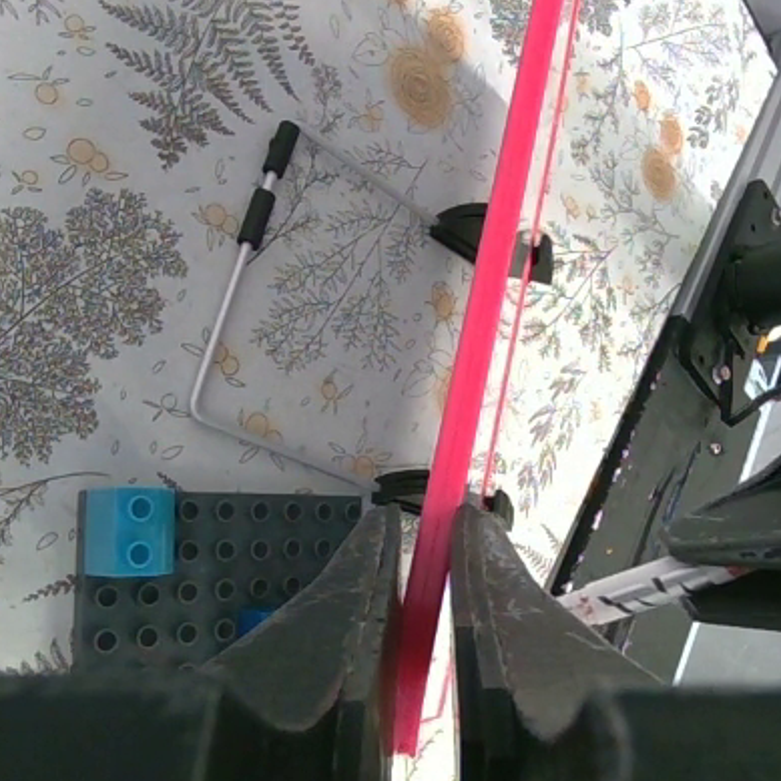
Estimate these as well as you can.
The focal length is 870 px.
Edge to edge, how wide is the blue block at (x=127, y=531)?
3.2 cm or so.
